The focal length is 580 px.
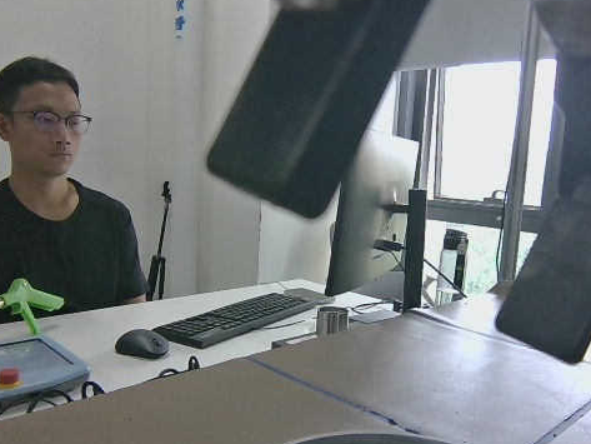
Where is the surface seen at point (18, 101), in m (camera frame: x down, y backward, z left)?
(-0.259, -1.319, 0.600)

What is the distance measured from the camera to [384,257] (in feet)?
4.274

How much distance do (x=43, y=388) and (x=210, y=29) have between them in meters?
1.992

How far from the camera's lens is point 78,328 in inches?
49.53

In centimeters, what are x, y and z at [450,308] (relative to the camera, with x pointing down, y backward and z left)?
(17.5, -115.5, -31.4)

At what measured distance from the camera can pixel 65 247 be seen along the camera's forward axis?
142.4cm

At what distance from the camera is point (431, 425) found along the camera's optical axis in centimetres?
62.1

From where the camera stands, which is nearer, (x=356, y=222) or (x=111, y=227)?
(x=356, y=222)

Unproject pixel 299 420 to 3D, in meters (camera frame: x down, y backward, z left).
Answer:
(0.217, -0.625, -0.004)

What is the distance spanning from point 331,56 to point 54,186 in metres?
1.380

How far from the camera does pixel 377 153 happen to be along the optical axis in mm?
1158

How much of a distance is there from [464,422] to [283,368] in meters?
0.256

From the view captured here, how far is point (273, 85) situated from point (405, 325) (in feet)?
2.942

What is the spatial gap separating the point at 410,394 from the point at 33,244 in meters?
1.013

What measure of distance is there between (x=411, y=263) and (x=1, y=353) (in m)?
0.796

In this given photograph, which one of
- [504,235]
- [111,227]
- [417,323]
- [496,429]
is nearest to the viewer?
[496,429]

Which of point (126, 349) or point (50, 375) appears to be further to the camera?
point (126, 349)

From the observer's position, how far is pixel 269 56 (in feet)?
0.569

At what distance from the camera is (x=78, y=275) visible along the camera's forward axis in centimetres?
143.6

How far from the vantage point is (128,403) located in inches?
25.75

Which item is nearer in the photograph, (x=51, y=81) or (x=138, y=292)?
(x=51, y=81)

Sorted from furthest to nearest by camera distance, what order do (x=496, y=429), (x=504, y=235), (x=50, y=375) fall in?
(x=504, y=235), (x=50, y=375), (x=496, y=429)

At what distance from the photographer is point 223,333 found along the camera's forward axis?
1.215 metres
